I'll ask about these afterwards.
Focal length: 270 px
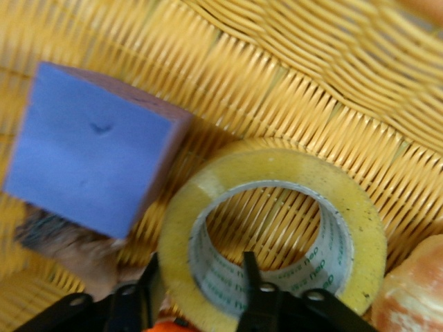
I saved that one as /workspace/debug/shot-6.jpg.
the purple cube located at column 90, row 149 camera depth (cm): 11.1
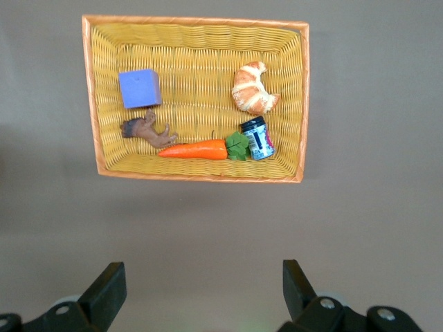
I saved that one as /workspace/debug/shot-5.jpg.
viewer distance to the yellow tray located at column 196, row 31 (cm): 47.0
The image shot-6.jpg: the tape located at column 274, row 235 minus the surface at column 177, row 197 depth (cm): 5.0
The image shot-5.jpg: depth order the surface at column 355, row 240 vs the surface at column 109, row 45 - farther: surface at column 355, row 240
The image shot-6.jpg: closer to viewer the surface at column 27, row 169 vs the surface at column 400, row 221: surface at column 27, row 169
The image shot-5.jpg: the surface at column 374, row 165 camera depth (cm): 55.9
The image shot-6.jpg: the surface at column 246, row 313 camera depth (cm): 9.2
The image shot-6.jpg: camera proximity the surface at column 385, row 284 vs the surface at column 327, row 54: surface at column 327, row 54
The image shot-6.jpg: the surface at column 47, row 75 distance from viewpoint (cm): 10.6
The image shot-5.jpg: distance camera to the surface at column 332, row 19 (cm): 50.8
